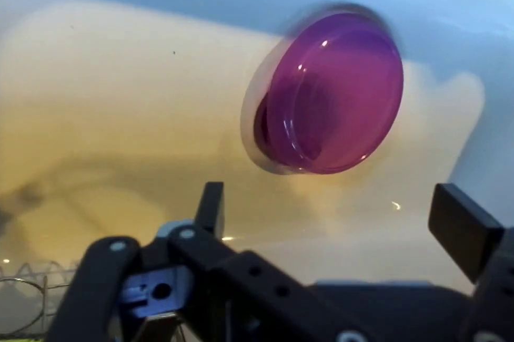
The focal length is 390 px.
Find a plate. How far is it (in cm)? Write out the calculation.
Position in the image: (345, 95)
Endpoints: (300, 171), (368, 19)
Size in pixels = sqrt((368 - 300)^2 + (171 - 19)^2) = 167 px
Real size: about 17.7 cm
Depth = focal length * real size / size in pixels = 390 * 17.7 / 167 = 41.3 cm
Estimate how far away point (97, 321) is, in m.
0.081
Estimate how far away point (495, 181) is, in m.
0.583
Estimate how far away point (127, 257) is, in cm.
10.2
